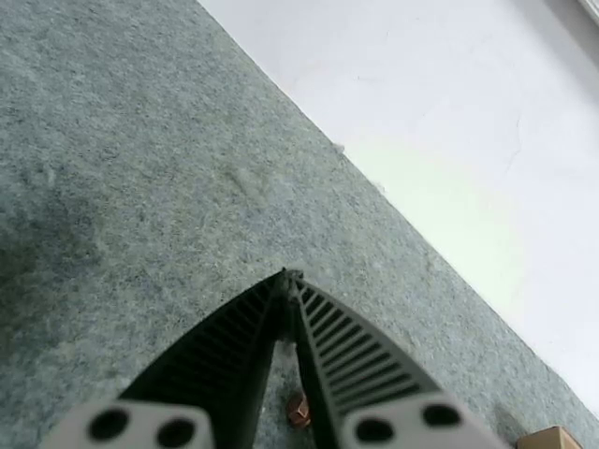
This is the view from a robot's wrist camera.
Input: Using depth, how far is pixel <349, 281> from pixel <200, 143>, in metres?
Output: Roughly 0.155 metres in a straight line.
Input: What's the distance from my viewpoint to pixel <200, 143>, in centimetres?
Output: Estimated at 30.7 centimetres.
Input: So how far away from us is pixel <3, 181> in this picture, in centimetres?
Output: It's roughly 19.7 centimetres from the lens.
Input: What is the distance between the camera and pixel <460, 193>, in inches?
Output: About 17.4 inches.
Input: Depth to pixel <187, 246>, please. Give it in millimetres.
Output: Somewhere near 248 millimetres.
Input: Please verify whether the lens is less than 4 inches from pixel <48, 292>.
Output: no
